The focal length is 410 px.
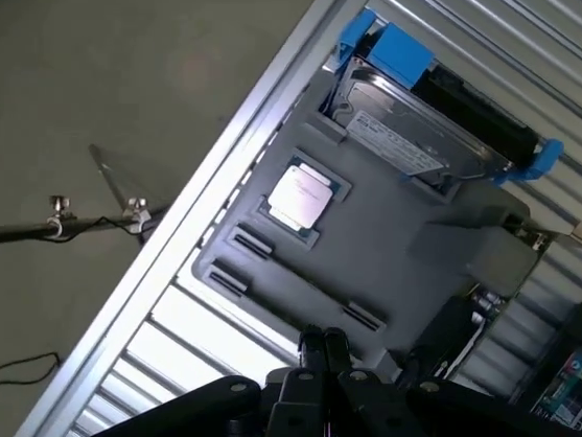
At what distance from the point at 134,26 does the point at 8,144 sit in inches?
20.23

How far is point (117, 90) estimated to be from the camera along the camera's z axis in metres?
1.21

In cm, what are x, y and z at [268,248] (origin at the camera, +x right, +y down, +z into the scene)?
(-1.8, 2.3, 32.1)

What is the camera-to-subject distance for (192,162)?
1205mm

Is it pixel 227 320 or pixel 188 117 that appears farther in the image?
pixel 188 117

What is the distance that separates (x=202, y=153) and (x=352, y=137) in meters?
0.94

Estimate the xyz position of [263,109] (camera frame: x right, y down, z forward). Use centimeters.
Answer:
(-2.3, -9.3, 35.2)

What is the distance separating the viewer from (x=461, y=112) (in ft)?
0.64

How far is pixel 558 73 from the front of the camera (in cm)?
35.5

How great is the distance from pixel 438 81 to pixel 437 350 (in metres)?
0.18

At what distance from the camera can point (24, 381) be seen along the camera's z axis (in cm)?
120.8

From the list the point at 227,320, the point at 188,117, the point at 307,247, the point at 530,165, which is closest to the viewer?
the point at 530,165

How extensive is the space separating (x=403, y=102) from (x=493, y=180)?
0.07 metres

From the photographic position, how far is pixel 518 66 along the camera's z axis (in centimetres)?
35.5

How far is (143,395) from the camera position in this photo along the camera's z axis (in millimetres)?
355

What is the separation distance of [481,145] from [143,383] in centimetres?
32.4

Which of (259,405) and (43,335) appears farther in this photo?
(43,335)

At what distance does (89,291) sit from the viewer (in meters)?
1.21

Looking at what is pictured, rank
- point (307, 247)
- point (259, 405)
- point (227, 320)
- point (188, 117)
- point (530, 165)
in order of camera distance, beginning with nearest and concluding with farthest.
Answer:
point (259, 405)
point (530, 165)
point (307, 247)
point (227, 320)
point (188, 117)

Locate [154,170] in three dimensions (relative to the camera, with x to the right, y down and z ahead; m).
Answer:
(-0.402, -0.139, 1.206)

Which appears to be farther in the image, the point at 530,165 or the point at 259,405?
the point at 530,165

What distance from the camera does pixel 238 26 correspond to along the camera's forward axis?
1209mm

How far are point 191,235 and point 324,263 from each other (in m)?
0.12
